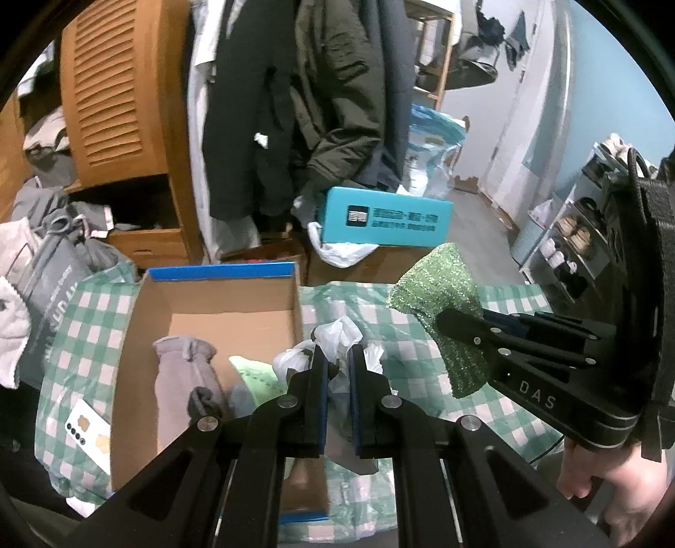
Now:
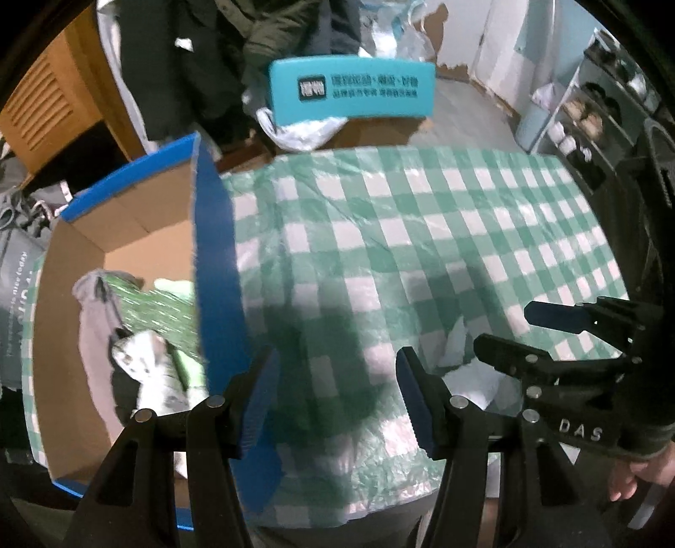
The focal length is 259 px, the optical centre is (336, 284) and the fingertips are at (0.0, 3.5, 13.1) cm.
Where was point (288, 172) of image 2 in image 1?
[340, 296]
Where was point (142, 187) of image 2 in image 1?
[234, 282]
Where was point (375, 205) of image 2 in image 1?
[396, 330]
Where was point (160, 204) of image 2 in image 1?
[243, 297]
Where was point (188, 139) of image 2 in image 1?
[287, 262]
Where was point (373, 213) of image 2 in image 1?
[395, 337]
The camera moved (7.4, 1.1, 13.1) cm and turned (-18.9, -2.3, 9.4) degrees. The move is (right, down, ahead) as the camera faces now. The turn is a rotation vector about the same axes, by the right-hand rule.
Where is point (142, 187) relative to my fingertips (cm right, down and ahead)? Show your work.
In image 1: (234, 282)
Lens distortion: too large to triangulate
Estimated depth ≈ 20.9 cm
Right of the camera ≈ -21.0 cm
Down from the camera ≈ -10.5 cm
From the fingertips = (right, down, depth) − fingertips = (-21.0, -10.5, 20.9) − (0.0, 3.5, 13.1) = (-21.0, -14.0, 7.8) cm
Would the fingertips close on that exact spot? no
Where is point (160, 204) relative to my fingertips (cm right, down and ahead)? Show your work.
In image 1: (243, 297)
Lens distortion: too large to triangulate
Estimated depth ≈ 24.3 cm
Right of the camera ≈ -20.7 cm
Down from the camera ≈ -9.4 cm
From the fingertips = (right, down, depth) − fingertips = (-20.7, -9.4, 24.3) − (0.0, 3.5, 13.1) = (-20.7, -12.9, 11.2) cm
Would the fingertips close on that exact spot? no
